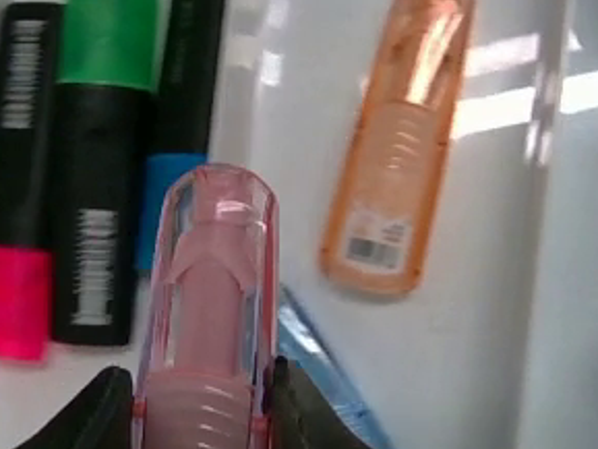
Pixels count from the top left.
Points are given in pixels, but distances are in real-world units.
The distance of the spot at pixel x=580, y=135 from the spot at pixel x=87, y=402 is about 15.5 cm.
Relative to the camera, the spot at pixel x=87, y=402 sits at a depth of 11.9 cm.
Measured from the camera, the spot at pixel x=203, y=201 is 14.5 cm away.
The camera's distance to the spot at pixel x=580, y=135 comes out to 22.2 cm.
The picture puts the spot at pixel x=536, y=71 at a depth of 22.6 cm.
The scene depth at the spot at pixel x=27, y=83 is 23.4 cm.
